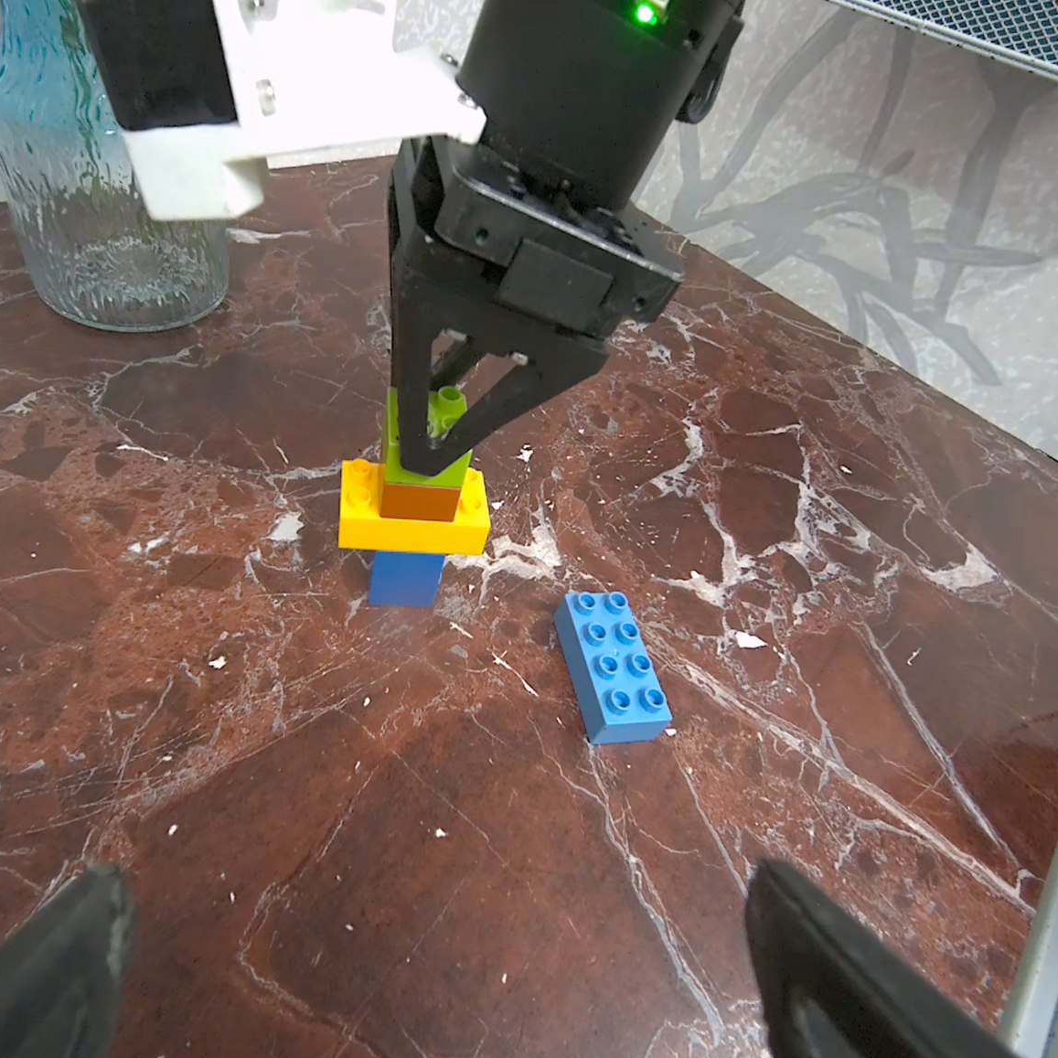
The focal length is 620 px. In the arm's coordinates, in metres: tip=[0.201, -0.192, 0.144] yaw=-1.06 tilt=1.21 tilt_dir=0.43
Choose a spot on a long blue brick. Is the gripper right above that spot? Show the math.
Long blue brick: at (614, 666)
Spot straight below the gripper: (355, 1021)
Error right in the picture ≈ 0.102 m
Error up in the picture ≈ 0.119 m
Picture right, in the arm's axes = (cos(yaw), sin(yaw)) = (cos(-1.06), sin(-1.06)) = (0.489, -0.872)
Picture up, in the arm's axes = (-sin(yaw), cos(yaw)) = (0.872, 0.489)
Move = error right × picture right + error up × picture up = 0.102 × (0.489, -0.872) + 0.119 × (0.872, 0.489) = (0.154, -0.031) m
New position = tip + move = (0.201, -0.192) + (0.154, -0.031) = (0.355, -0.223) m
Distance to move = √(0.154² + (-0.031)²) = 0.157 m
Lined up (within 0.02 m)? 0.157 ≥ 0.02, so no
